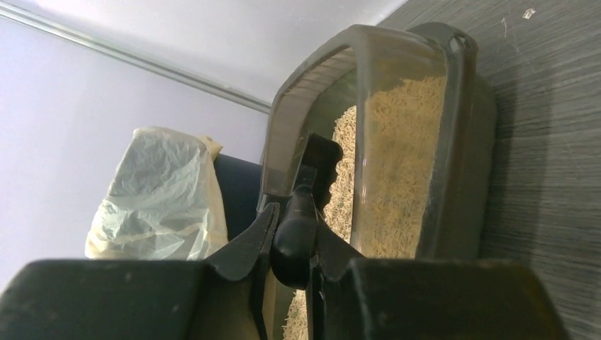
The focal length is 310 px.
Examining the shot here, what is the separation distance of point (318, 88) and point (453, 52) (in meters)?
0.176

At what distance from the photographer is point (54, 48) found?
768mm

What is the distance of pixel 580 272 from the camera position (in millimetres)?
147

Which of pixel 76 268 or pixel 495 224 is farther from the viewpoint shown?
pixel 495 224

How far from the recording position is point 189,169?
0.388 m

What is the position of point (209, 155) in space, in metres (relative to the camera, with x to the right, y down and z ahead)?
(-0.120, -0.025, 0.422)

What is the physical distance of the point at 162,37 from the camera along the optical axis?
0.693 m

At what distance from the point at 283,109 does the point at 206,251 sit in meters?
0.188

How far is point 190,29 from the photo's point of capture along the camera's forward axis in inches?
24.65

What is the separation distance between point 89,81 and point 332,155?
0.850 meters

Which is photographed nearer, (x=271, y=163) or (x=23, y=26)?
(x=271, y=163)

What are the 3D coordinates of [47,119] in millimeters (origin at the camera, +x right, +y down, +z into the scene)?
(-623, -137, 758)

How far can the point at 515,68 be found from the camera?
0.687 ft

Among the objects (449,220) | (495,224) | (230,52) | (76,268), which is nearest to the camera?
(76,268)

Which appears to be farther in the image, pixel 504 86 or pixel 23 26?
pixel 23 26

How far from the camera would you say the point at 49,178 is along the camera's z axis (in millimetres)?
756

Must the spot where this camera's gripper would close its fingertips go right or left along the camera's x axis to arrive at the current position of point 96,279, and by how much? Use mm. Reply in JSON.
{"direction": "left", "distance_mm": 19}

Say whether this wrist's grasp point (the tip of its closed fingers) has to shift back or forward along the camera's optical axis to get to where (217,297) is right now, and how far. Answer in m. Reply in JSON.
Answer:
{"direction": "back", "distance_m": 0.103}

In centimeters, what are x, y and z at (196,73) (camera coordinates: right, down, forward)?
(-27.9, -28.0, 85.0)

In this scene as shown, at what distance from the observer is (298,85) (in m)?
0.315

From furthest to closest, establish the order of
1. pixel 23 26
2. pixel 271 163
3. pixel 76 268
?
pixel 23 26 > pixel 271 163 > pixel 76 268

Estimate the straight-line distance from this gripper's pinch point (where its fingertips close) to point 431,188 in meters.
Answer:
0.077

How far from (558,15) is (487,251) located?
0.155 m

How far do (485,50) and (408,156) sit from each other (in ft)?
0.464

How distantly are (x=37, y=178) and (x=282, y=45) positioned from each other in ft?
2.238

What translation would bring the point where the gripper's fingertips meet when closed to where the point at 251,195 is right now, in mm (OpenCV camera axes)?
(-63, 14, 304)

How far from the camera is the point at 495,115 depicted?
20.1 centimetres
